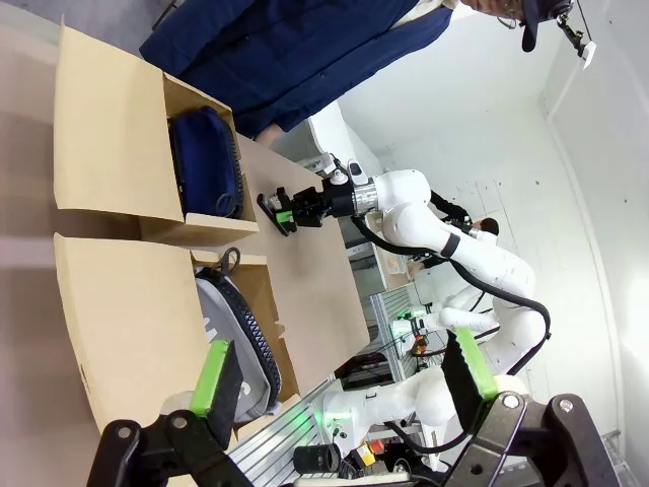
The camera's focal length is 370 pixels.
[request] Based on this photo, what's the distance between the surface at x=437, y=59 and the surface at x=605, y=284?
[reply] 2.49 meters
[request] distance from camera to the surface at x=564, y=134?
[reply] 2.94 meters
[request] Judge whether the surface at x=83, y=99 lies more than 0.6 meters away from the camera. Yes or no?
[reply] no
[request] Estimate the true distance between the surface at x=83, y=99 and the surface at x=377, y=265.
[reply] 1.81 meters
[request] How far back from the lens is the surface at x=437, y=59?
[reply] 2.49 meters
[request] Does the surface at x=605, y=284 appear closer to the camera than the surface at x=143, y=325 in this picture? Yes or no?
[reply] no
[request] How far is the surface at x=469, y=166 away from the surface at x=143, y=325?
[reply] 3.52 meters
